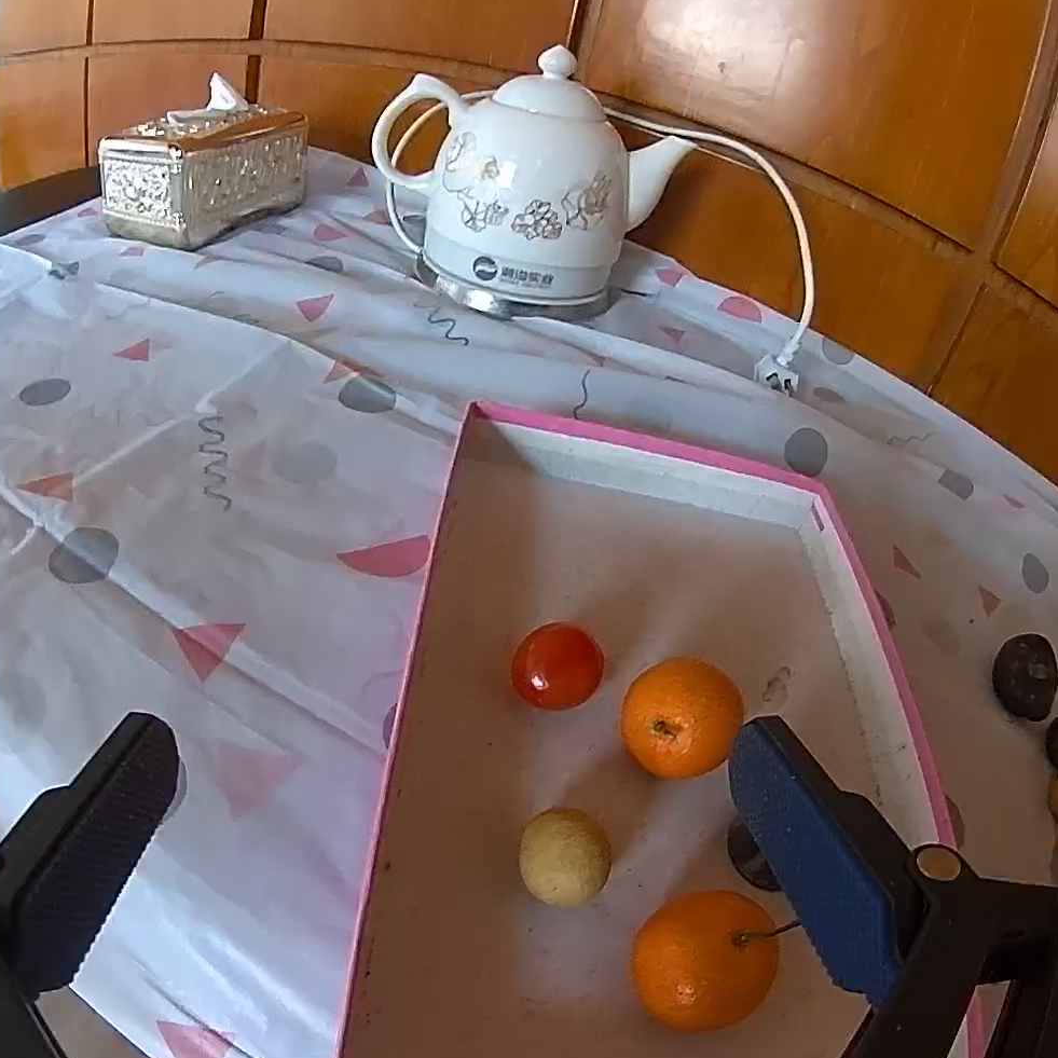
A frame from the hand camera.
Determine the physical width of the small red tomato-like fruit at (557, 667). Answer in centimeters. 3.0 centimeters
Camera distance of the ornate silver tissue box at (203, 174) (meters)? 0.454 meters
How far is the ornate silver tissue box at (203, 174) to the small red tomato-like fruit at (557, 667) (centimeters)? 47.3 centimeters
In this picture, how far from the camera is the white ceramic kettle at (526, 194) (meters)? 0.399 meters
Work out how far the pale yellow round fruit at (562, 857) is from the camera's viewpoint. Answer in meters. 0.157 meters
